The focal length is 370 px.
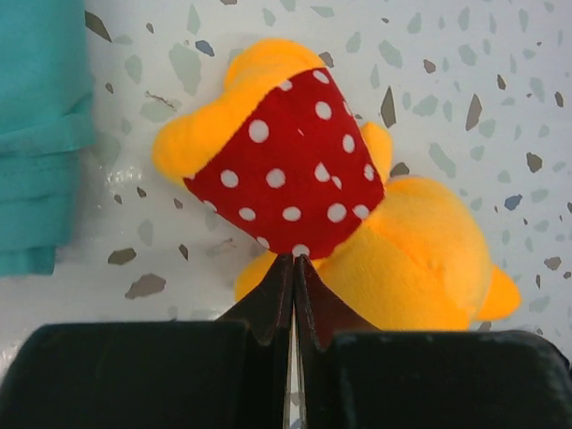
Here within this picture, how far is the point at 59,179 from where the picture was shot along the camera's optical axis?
0.516 ft

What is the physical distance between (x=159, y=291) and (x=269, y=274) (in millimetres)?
109

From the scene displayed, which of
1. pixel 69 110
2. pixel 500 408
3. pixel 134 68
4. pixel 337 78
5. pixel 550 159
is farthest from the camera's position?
pixel 550 159

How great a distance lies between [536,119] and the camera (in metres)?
0.289

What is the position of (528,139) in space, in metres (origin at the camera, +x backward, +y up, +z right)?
(-0.287, 0.060, 0.194)

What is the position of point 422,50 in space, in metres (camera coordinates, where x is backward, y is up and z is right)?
(-0.249, 0.113, 0.094)

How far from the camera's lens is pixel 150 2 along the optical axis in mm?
192

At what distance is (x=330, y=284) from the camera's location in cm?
16.1

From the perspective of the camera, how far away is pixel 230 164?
0.150 meters

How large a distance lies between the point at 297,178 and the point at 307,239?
30mm

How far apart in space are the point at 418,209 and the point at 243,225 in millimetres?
82

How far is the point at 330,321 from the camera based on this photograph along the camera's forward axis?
0.080 meters

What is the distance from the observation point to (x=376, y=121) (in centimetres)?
24.0

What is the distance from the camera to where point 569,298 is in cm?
31.5

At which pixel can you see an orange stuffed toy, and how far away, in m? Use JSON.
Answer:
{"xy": [289, 164], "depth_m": 0.149}

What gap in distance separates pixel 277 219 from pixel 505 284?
13.6 cm

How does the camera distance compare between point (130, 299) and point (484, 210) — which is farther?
point (484, 210)

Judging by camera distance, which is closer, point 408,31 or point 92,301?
point 92,301
